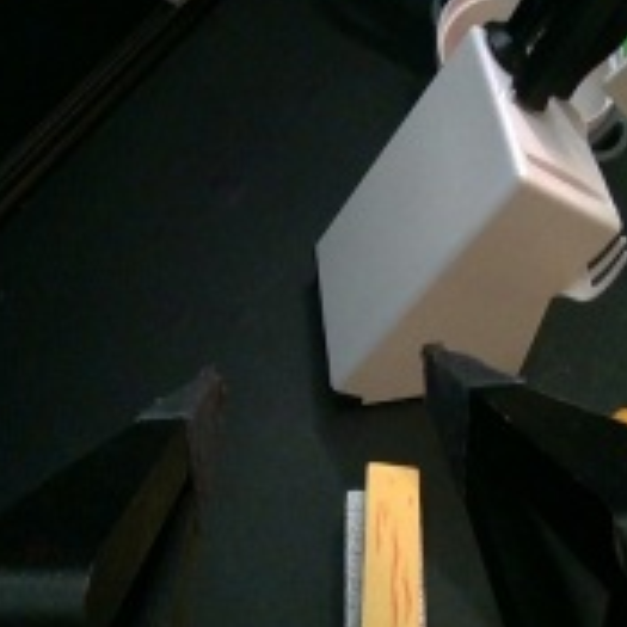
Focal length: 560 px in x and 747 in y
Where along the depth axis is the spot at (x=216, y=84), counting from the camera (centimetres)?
The spot at (x=216, y=84) is at a depth of 43 cm.

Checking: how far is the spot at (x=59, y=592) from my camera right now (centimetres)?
The range from the camera to the spot at (x=59, y=592) is 7 cm.

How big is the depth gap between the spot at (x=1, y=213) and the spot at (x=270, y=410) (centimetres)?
Along the viewing axis, the spot at (x=1, y=213) lies beyond the spot at (x=270, y=410) by 5 cm.

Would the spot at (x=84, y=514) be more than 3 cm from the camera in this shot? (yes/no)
Yes

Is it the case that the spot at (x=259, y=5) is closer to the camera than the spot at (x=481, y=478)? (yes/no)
No

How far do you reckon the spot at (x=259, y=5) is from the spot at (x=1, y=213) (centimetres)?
Straight-line distance, the spot at (x=259, y=5) to the spot at (x=1, y=213): 24 cm.

